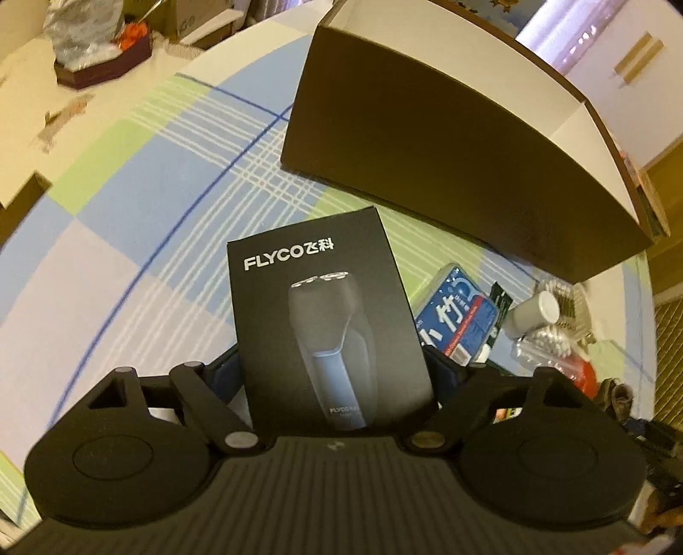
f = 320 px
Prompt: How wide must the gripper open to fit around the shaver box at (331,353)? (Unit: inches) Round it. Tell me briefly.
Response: 3 inches, roughly.

